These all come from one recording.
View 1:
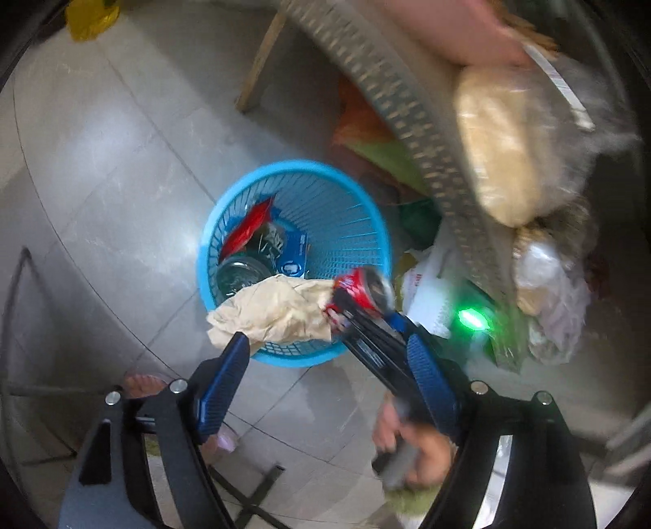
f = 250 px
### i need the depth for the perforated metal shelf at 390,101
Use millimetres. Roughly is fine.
182 mm

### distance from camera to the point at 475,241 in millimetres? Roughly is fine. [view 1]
236 mm

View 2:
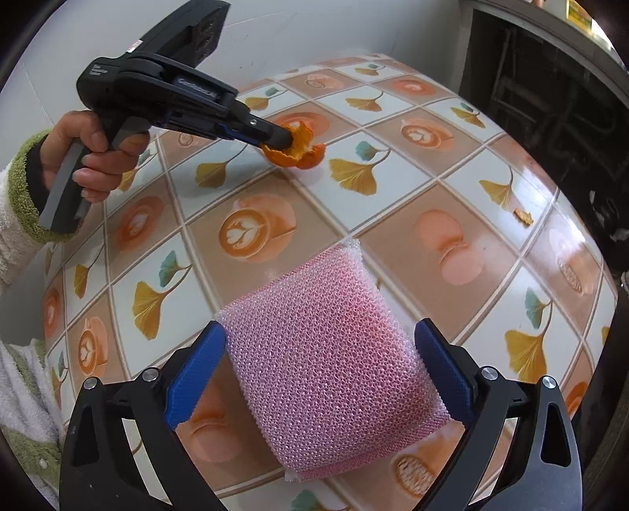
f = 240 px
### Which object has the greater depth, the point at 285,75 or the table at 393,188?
The point at 285,75

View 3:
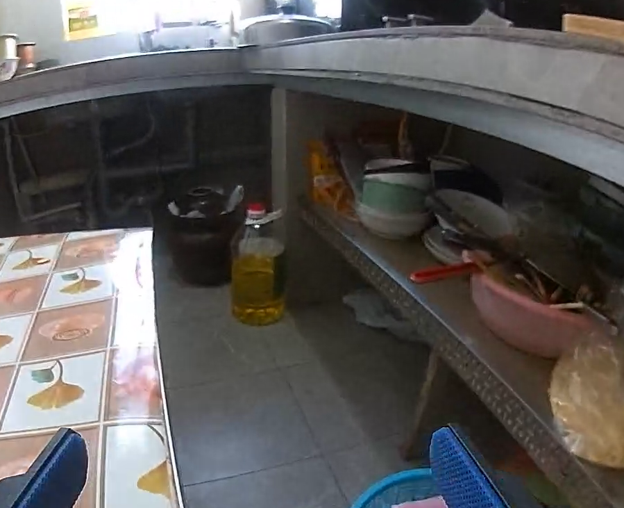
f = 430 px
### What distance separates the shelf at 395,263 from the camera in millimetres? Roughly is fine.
821 mm

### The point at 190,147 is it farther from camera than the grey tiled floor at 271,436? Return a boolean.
True

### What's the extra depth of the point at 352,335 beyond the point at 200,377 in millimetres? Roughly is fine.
204 mm

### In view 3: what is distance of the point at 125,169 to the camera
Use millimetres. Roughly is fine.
1497 mm

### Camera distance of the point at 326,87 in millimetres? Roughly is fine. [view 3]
818 mm

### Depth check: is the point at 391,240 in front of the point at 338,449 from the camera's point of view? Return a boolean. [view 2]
False

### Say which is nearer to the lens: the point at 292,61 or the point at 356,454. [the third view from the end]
The point at 292,61

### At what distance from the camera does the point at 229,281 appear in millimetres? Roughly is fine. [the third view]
1440 mm

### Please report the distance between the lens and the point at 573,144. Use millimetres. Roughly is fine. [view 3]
340 mm

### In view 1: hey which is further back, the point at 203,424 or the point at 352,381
The point at 352,381

